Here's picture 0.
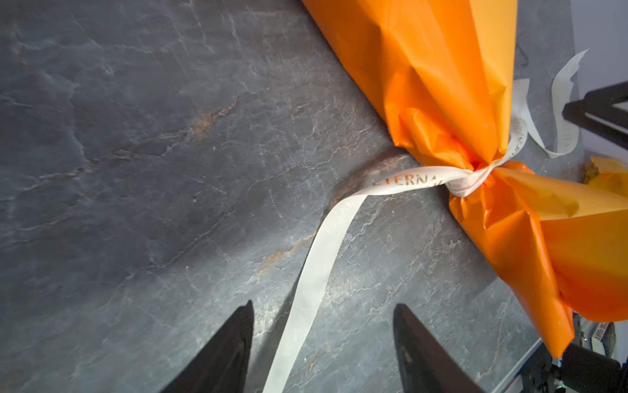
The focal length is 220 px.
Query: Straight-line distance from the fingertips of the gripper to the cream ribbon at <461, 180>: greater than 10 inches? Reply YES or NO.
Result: NO
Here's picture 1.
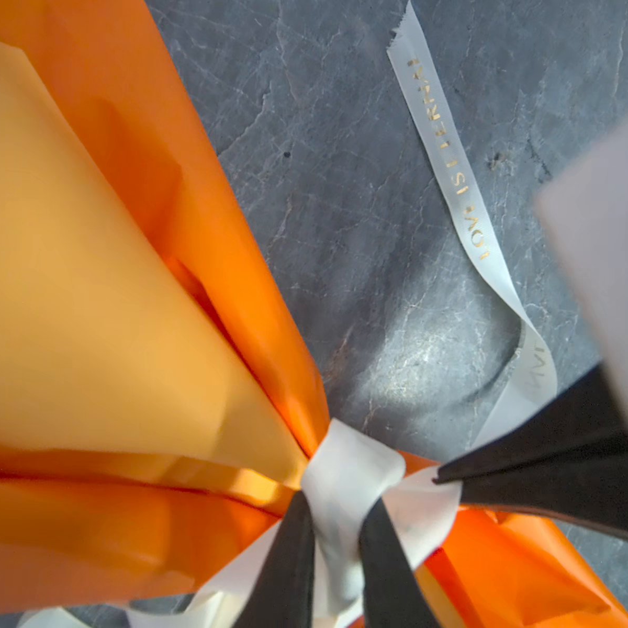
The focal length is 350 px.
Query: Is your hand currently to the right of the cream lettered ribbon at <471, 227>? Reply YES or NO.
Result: NO
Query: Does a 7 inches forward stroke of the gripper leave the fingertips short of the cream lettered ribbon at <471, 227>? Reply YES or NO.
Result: NO
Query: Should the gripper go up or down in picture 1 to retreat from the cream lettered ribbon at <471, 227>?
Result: down
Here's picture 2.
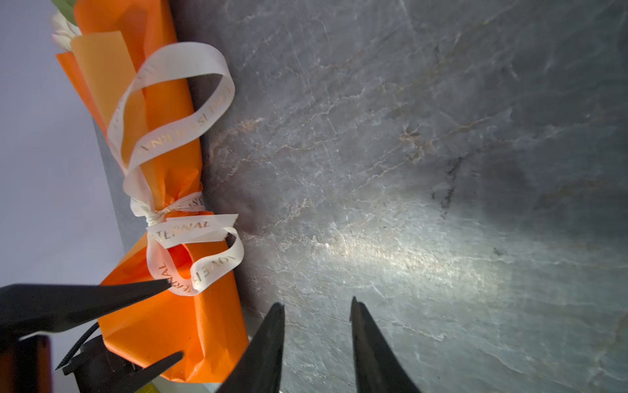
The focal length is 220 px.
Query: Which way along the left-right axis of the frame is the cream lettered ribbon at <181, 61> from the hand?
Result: left
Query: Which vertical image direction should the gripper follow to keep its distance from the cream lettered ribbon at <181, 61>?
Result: down
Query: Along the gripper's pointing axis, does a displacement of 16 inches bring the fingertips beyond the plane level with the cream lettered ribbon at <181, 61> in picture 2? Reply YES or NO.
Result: YES
